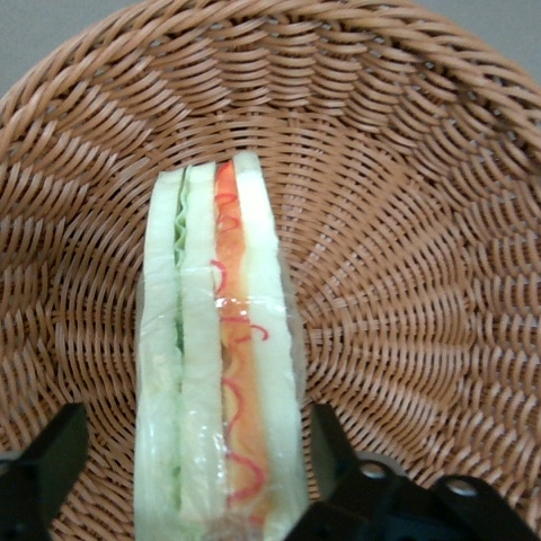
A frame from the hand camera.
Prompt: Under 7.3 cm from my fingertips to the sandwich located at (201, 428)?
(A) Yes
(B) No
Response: A

